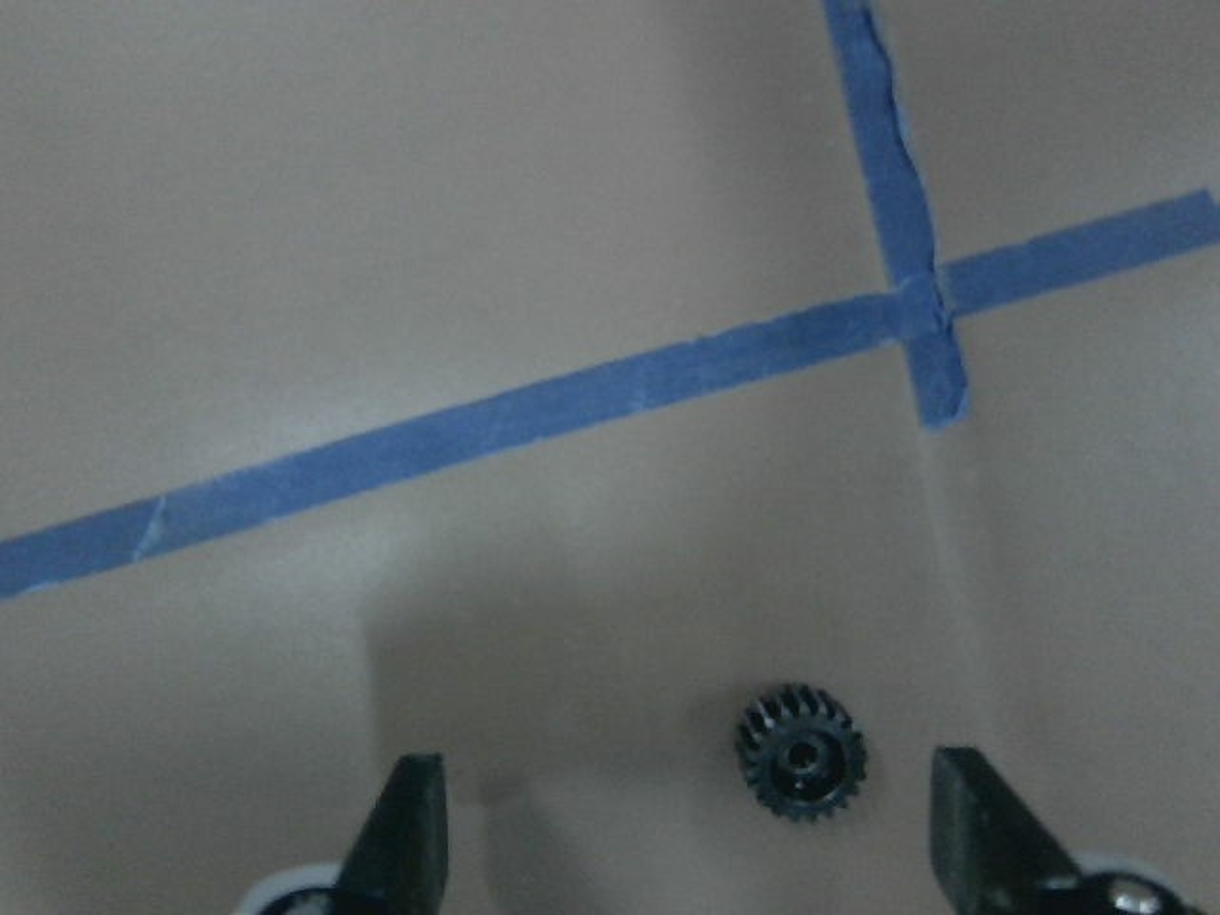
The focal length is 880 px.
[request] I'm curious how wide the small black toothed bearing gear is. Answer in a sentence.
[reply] Width-wise, the small black toothed bearing gear comes in at 0.8 in.
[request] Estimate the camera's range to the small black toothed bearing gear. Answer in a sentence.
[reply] The distance from the camera to the small black toothed bearing gear is 6.3 in.
